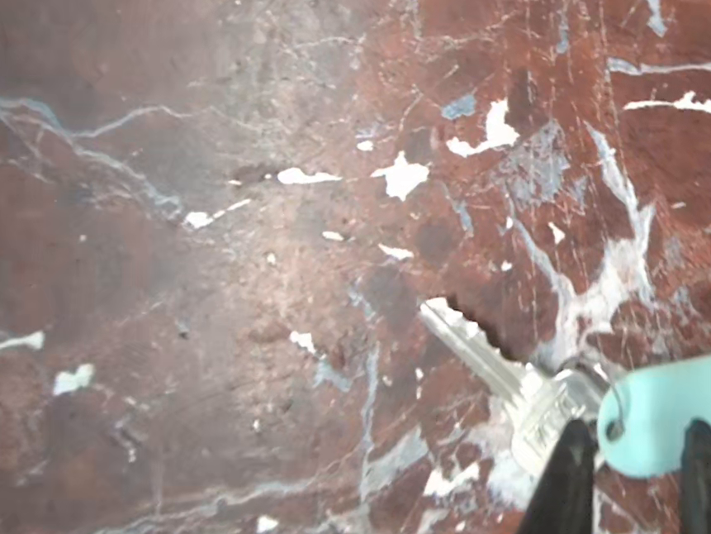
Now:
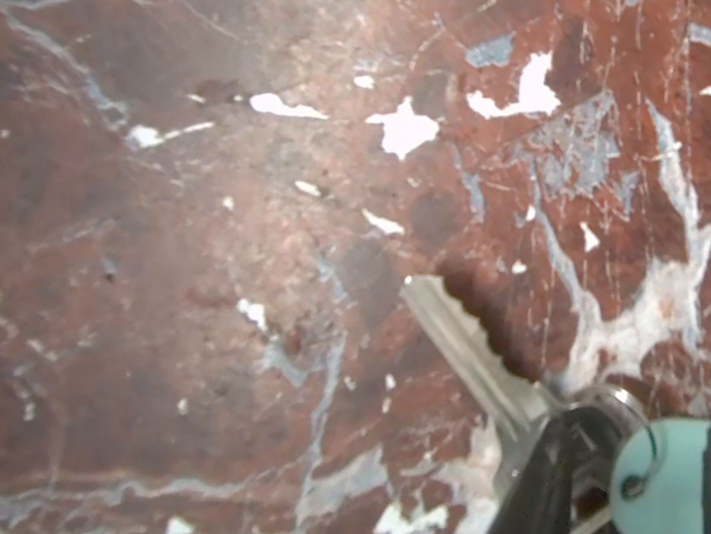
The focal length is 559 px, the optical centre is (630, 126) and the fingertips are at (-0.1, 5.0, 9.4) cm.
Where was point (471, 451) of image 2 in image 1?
[490, 415]
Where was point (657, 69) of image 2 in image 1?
[588, 96]
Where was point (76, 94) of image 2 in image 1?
[137, 196]
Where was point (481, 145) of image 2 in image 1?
[463, 178]
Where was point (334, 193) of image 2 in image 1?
[354, 236]
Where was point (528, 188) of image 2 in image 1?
[504, 204]
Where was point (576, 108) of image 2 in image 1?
[532, 137]
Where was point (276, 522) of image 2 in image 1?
[344, 502]
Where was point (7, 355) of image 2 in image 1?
[108, 413]
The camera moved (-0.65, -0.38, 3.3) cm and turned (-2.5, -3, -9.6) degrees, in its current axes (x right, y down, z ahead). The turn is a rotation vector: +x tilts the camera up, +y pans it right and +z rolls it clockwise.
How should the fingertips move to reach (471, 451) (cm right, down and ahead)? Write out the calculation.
Match in image 1: (490, 415)
Lens distortion: small
Corrected for the turn = (490, 415) rotated by (2.5, 3, 9.6) degrees = (481, 357)
Disparity in y = 357 − 451 = -94 px
Pixels from centre = 357 − 126 = 231 px
Depth = (focal length × move down − pixels from centre × move ahead) / disparity = (559 × (-0.38) − 231 × 3.3) / (-94) = (-212.42 − 762.3) / (-94) = -974.72 / (-94) = 10.4 cm
Right of the camera ≈ -3.0 cm
Down from the camera ≈ 5.7 cm
Offset = (right, down, depth) − fingertips = (-3.0, 5.7, 10.4) − (-0.1, 5.0, 9.4) = (-2.9, 0.7, 1.0) cm
Between the fingers? maybe
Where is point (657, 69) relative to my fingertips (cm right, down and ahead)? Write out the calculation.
Match in image 1: (588, 96)
Lens distortion: small
Corrected for the turn = (588, 96) rotated by (2.5, 3, 9.6) degrees = (625, 68)
Disparity in x = 625 − 657 = -32 px
Pixels from centre = 625 − 630 = -5 px
Depth = (focal length × move right − pixels from centre × move ahead) / disparity = (559 × (-0.65) − (-5) × 3.3) / (-32) = (-363.35 − (-16.5)) / (-32) = -346.85 / (-32) = 10.8 cm
Right of the camera = (x − centre x) × depth / focal length = (657 − 630) × 10.8 / 559 = 0.5 cm
Down from the camera = (y − centre y) × depth / focal length = (69 − 126) × 10.8 / 559 = -1.1 cm
Offset = (right, down, depth) − fingertips = (0.5, -1.1, 10.8) − (-0.1, 5.0, 9.4) = (0.6, -6.1, 1.4) cm
Between the fingers? no
